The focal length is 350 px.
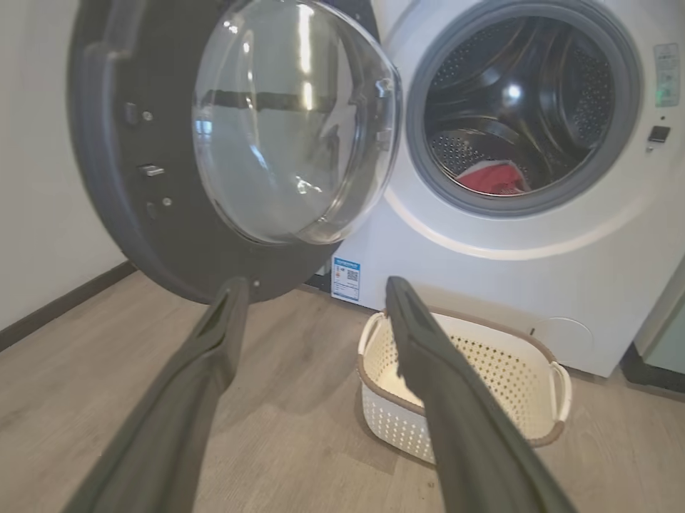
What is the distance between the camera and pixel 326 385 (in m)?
0.725

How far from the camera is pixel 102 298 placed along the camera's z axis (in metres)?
0.986

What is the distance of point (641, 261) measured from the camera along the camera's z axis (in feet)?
1.902

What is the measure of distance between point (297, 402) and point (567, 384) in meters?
0.460

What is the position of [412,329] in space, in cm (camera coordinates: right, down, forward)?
(1.6, 1.6, 8.0)

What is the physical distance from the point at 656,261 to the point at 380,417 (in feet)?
1.669

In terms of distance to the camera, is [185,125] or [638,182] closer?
[185,125]

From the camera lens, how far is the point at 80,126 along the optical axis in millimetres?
264

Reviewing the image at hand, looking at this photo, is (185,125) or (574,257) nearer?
(185,125)

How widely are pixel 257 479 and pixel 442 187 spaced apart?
60.1 centimetres

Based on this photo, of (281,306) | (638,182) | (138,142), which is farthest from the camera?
(281,306)

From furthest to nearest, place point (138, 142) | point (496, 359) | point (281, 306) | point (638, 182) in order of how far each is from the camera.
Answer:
point (281, 306), point (496, 359), point (638, 182), point (138, 142)

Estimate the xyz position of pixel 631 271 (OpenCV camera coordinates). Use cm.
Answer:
(48.1, 2.4, 59.4)

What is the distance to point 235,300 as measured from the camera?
9.5 cm

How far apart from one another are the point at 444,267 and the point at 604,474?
0.431 meters

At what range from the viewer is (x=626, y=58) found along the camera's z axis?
0.471 meters

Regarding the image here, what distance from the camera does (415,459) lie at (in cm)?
59.3

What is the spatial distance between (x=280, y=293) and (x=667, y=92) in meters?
0.612

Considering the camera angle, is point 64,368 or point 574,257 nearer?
point 574,257

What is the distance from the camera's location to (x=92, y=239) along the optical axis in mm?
948

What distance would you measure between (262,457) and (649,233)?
72.5cm

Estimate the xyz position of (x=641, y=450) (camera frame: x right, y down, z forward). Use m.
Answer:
(0.519, 0.338, 0.613)

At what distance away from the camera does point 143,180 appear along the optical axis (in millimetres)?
294
